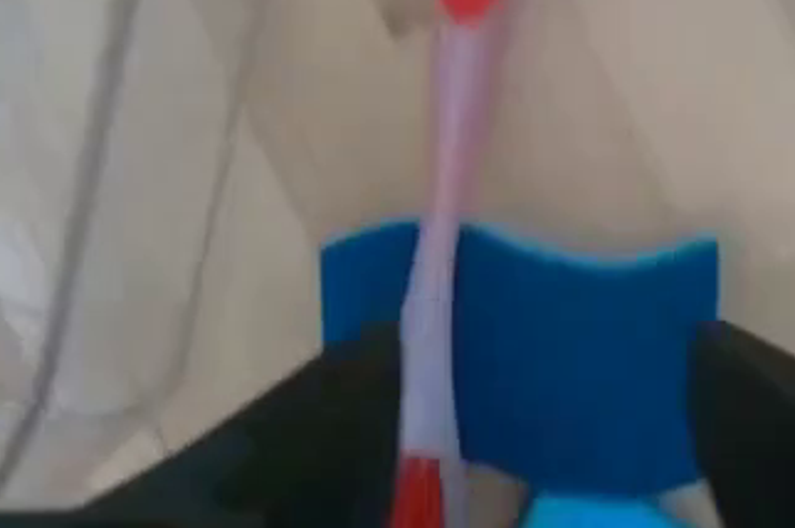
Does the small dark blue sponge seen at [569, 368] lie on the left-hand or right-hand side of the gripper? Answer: Right
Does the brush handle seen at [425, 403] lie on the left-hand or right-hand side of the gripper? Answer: Left
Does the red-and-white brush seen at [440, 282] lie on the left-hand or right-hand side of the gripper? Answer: Left
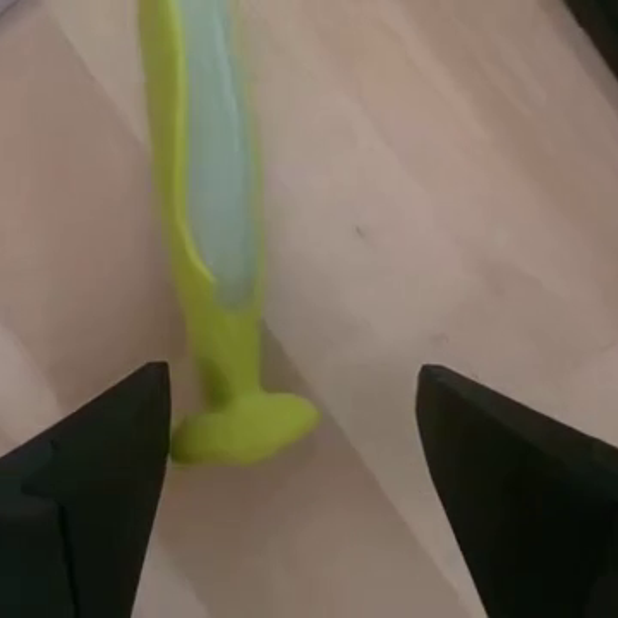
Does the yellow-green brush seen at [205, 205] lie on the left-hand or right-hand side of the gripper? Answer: Left
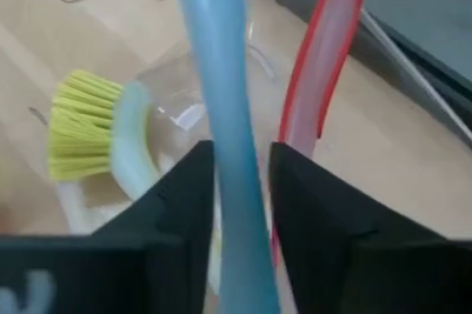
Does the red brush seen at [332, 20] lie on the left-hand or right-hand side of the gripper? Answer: Right
